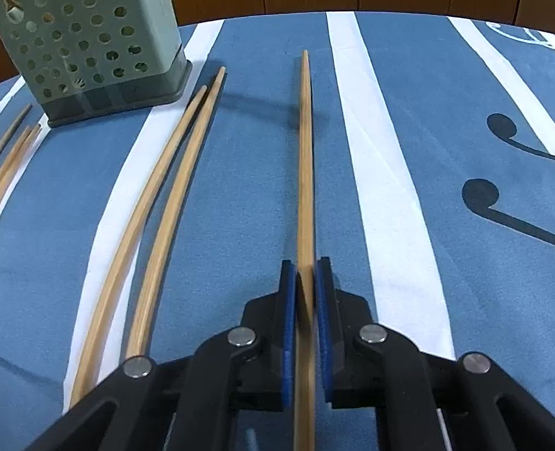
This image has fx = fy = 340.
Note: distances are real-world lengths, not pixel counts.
| est. distance pixel (335, 102) to pixel (509, 296) | 15.1 cm |
| closest to lens, pixel (418, 228) or pixel (390, 162) | Pixel (418, 228) |
| pixel (237, 350) distance to camera | 7.6 cm |
| distance camera to pixel (353, 378) | 6.9 cm |
| range pixel (177, 394) to pixel (353, 378) | 4.0 cm |
